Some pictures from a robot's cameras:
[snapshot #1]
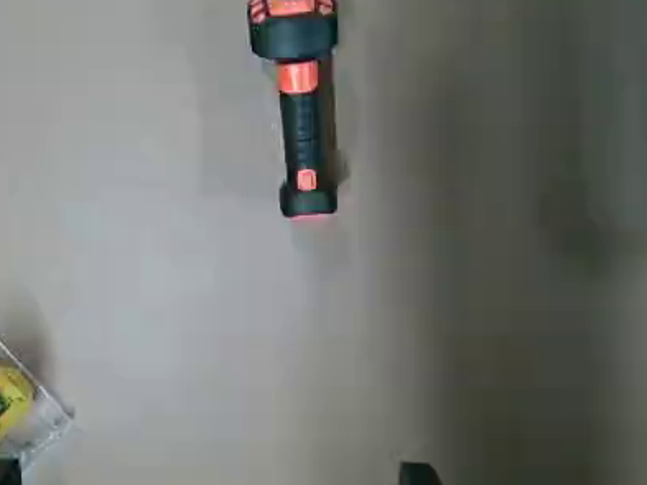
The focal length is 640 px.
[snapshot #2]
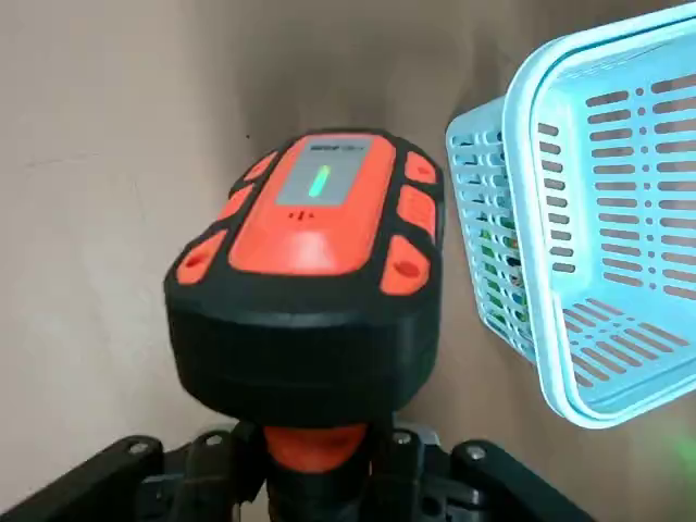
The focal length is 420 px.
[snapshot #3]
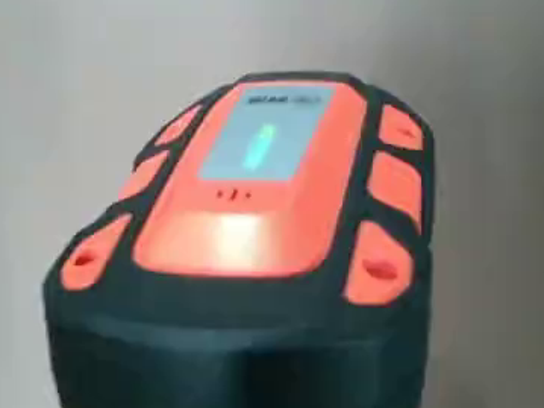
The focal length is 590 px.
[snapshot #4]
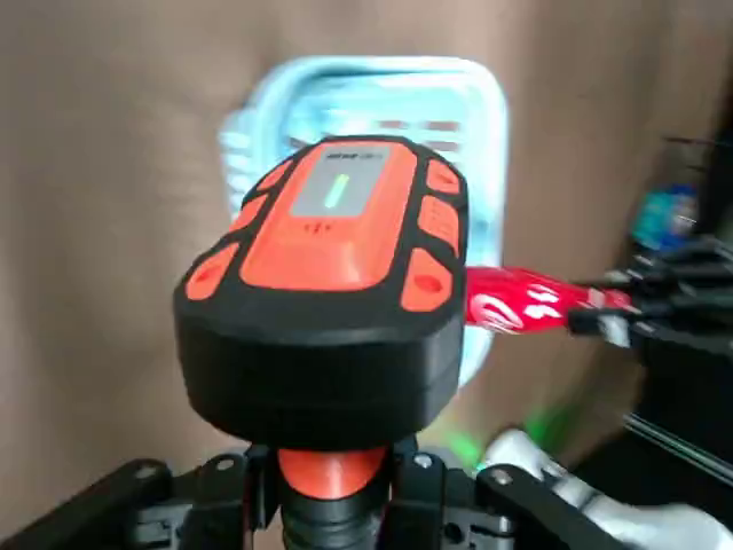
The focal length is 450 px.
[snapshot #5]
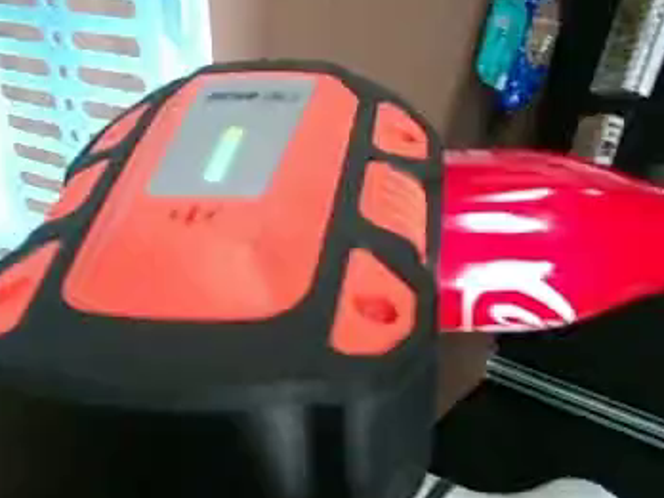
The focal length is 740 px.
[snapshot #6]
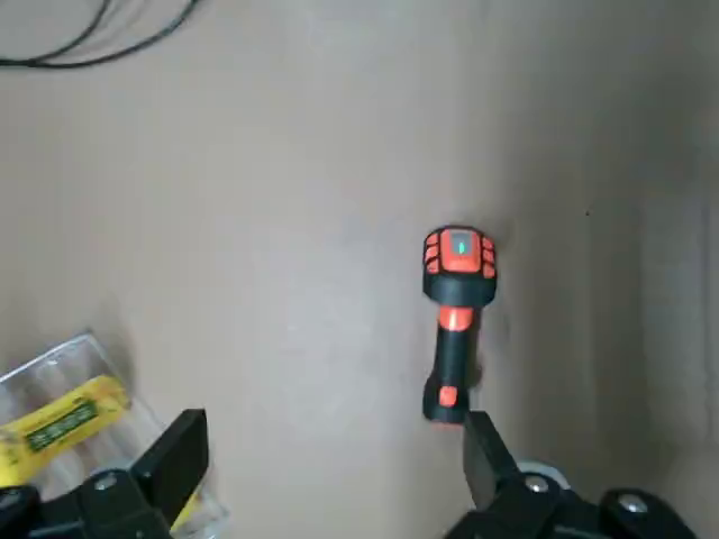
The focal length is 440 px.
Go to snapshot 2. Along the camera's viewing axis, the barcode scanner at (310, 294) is 8.1 cm out.
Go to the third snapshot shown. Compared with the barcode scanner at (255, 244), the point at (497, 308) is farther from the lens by 20.6 cm.
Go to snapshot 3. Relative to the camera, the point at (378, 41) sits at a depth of 31.2 cm.
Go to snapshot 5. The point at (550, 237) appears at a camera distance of 18.9 cm.
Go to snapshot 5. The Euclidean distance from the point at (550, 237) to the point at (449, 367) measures 119.1 cm.
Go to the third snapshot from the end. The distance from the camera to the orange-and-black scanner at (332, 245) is 9.3 cm.
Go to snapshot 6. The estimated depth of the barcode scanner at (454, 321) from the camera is 41.3 cm.
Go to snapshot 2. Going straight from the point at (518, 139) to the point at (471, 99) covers 19.2 cm.
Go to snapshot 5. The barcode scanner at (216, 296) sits 8.7 cm from the camera.
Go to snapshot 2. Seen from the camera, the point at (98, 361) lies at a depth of 41.7 cm.
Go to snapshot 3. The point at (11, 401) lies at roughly 31.5 cm from the camera.
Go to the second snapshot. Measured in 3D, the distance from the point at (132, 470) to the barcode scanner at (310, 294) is 6.5 cm.
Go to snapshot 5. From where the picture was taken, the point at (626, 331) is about 136.4 cm away.
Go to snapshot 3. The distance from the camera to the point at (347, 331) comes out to 7.6 cm.
